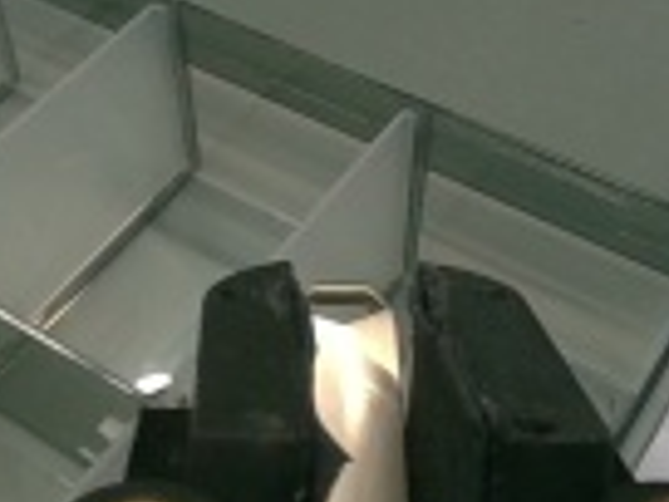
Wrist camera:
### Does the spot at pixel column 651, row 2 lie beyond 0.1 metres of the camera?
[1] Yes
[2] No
1

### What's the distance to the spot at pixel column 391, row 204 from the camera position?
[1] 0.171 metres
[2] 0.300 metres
1

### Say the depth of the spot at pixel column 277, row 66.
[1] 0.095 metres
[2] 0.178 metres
2

